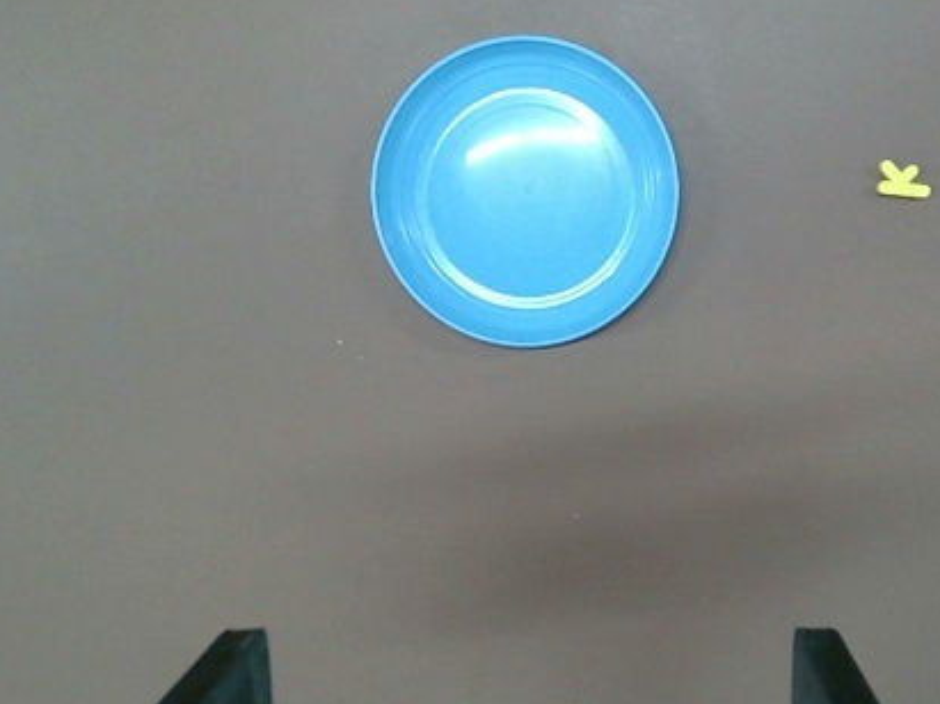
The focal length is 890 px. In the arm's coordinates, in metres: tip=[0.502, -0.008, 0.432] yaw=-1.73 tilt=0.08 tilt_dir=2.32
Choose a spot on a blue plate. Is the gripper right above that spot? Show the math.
Blue plate: at (524, 184)
Spot straight below the gripper: (607, 312)
Offset right in the image ≈ -0.053 m
Offset up in the image ≈ 0.084 m
Image right, in the arm's axes = (cos(yaw), sin(yaw)) = (cos(-1.73), sin(-1.73)) = (-0.159, -0.987)
Image up, in the arm's axes = (-sin(yaw), cos(yaw)) = (0.987, -0.159)
Move = offset right * image right + offset up * image up = -0.053 * (-0.159, -0.987) + 0.084 * (0.987, -0.159) = (0.091, 0.039) m
Goal = tip + move = (0.502, -0.008) + (0.091, 0.039) = (0.593, 0.031) m
Length of the move = sqrt(0.091^2 + 0.039^2) = 0.099 m
Lined up (within 0.02 m)? 0.099 >= 0.02, so no
